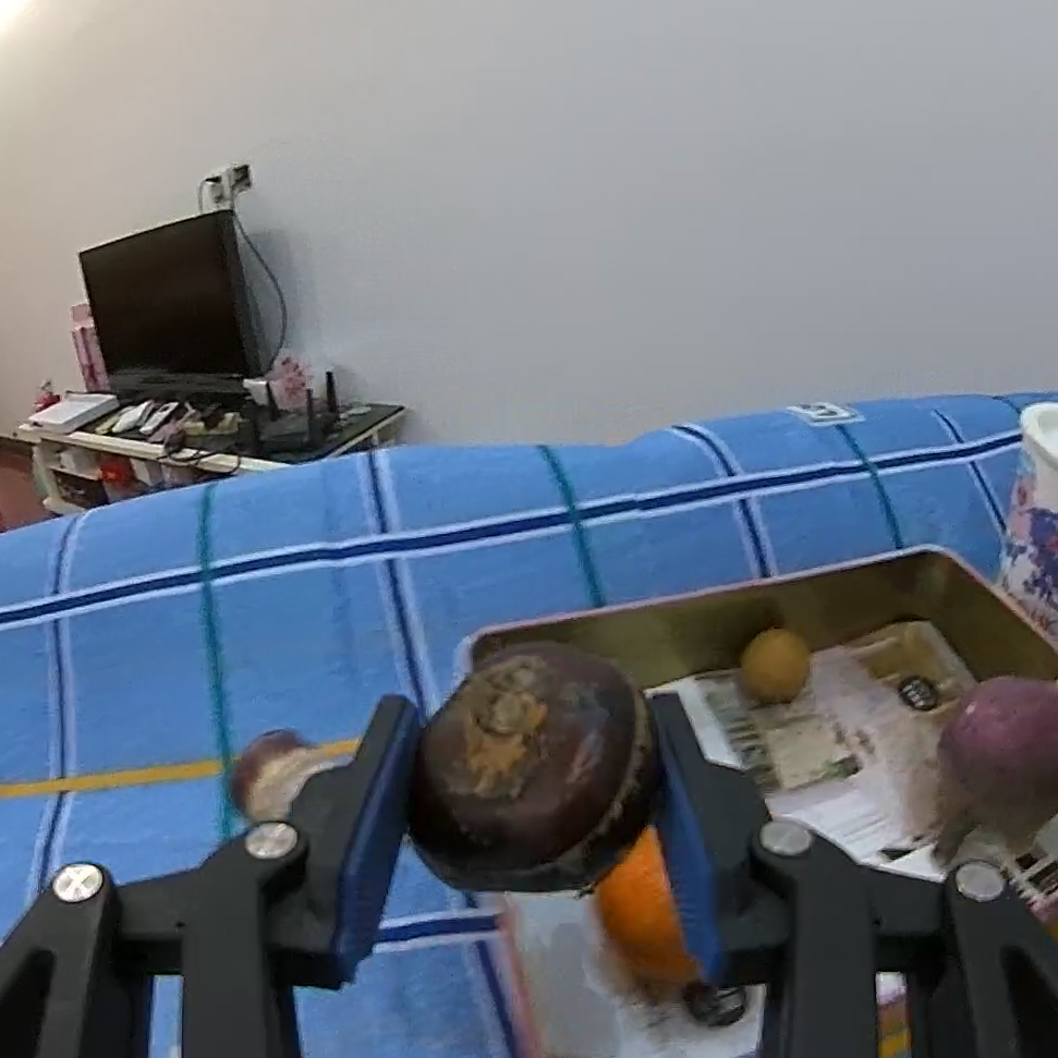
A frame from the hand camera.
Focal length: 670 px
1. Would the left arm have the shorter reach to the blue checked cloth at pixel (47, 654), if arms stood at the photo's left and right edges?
yes
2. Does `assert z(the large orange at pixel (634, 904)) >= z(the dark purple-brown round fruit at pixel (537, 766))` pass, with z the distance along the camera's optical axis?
yes
